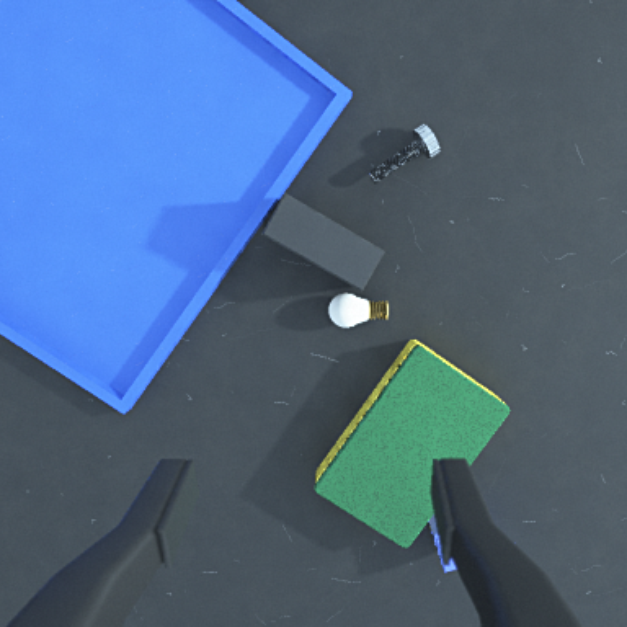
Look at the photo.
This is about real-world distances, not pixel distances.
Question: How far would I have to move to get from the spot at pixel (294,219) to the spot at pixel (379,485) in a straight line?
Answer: 0.164 meters

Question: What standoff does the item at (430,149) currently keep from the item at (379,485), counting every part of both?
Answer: 0.097 meters

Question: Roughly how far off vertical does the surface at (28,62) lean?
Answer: 90°

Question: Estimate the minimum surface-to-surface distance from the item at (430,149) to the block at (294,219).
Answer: 0.032 meters

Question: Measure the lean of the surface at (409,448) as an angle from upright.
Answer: 90°

